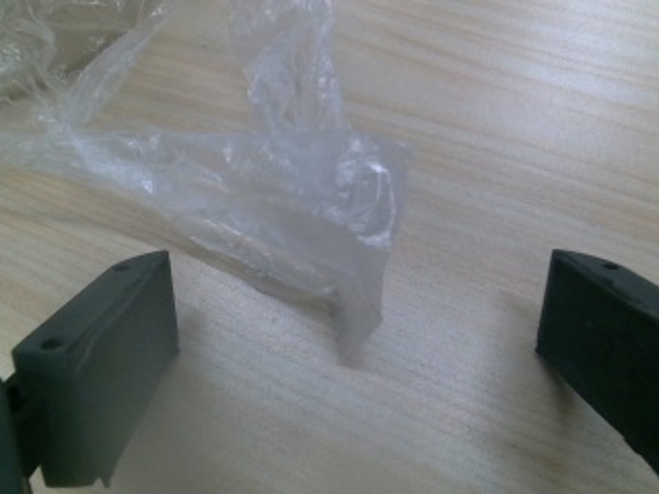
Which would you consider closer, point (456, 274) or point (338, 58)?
point (456, 274)

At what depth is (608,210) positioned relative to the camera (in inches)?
4.80

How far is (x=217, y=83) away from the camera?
143 millimetres

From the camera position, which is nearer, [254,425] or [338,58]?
[254,425]

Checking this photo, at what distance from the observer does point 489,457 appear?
0.093 meters

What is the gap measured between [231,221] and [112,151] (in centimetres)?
4.1

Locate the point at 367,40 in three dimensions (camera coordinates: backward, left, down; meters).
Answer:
(-0.154, -0.013, -0.071)

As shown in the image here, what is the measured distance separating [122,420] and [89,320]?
0.74 inches

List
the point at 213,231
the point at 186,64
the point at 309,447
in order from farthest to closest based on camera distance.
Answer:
the point at 186,64 → the point at 213,231 → the point at 309,447

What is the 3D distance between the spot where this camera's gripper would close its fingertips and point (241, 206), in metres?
0.033

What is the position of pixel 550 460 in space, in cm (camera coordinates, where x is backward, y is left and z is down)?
(-9.3, -4.5, 4.4)

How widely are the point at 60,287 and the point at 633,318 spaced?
0.388ft

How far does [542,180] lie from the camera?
0.127 m

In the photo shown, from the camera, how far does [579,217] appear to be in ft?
0.397

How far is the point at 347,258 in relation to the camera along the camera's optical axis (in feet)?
0.362

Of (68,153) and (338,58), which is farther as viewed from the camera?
(338,58)

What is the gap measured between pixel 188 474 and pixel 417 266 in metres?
0.069

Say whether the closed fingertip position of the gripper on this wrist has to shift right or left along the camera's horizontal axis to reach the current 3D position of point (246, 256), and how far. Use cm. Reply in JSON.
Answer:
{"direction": "left", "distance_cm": 2.7}

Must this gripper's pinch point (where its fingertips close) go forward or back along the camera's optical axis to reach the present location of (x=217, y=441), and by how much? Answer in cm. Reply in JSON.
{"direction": "back", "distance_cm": 2.0}

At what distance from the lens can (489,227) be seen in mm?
119

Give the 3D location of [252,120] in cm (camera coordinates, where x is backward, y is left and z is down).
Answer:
(-13.6, 2.4, -3.9)

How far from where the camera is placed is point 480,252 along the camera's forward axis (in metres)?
0.115

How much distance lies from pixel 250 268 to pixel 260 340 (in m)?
0.019

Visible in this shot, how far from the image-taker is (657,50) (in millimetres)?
154

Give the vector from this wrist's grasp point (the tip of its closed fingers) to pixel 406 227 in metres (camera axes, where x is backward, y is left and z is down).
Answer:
(-0.006, -0.015, -0.012)

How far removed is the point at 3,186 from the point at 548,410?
15.0 centimetres

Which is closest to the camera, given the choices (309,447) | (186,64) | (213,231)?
(309,447)
